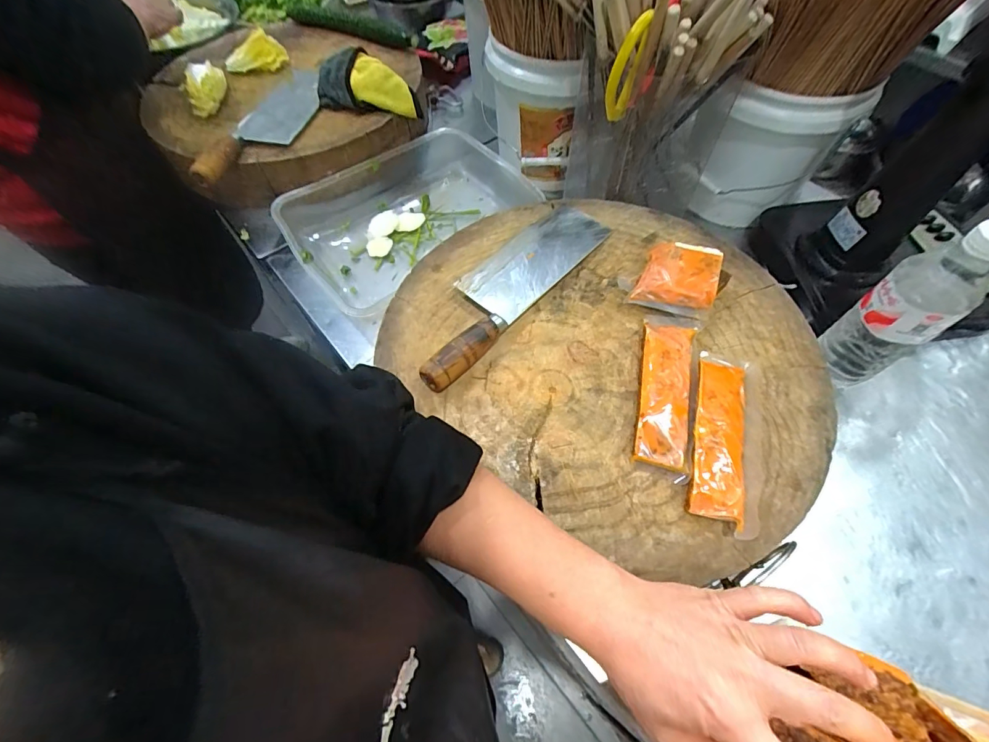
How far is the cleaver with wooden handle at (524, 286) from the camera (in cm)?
48.7
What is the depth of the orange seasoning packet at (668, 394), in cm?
41.6
